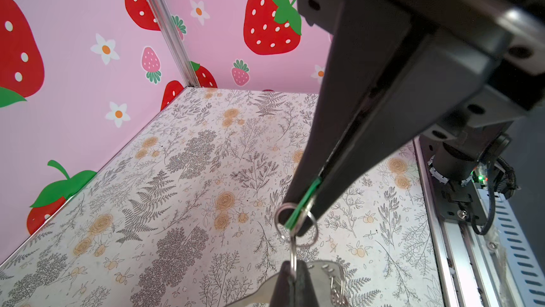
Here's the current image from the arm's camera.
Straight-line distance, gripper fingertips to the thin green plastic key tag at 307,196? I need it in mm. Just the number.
38
